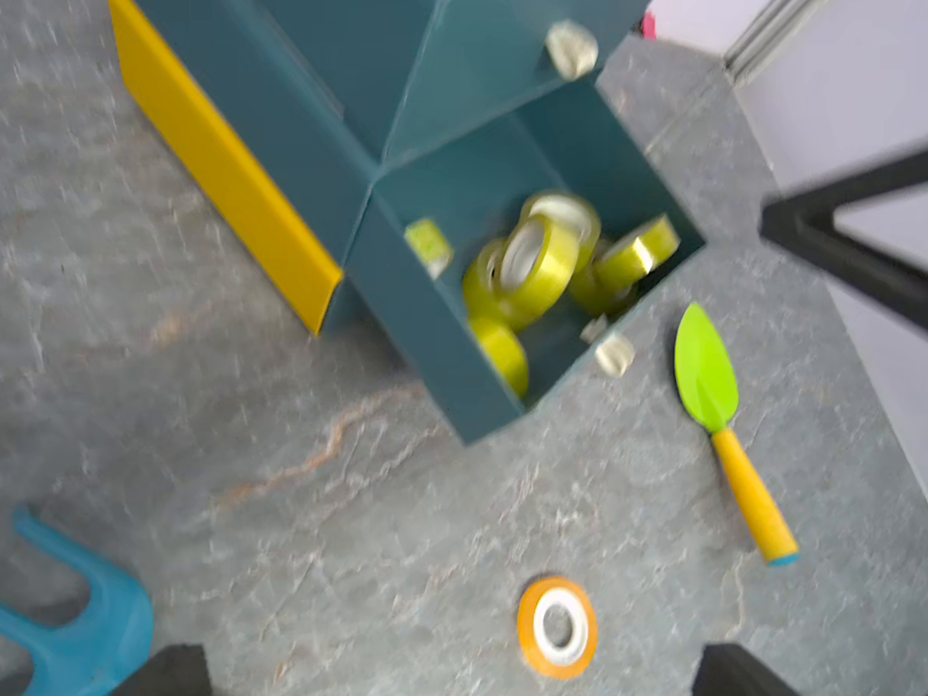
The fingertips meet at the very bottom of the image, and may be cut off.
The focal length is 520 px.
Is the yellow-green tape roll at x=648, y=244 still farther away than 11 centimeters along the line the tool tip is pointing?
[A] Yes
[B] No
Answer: [A] Yes
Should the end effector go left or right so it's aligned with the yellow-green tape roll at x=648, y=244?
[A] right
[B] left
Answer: [A] right
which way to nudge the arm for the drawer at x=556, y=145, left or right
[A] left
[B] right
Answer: [B] right
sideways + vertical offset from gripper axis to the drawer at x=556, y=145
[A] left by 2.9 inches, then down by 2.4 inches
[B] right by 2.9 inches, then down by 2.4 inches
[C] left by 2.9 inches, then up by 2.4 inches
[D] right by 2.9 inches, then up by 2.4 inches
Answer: [D] right by 2.9 inches, then up by 2.4 inches
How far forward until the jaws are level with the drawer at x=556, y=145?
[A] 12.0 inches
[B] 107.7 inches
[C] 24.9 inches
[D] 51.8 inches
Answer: [A] 12.0 inches
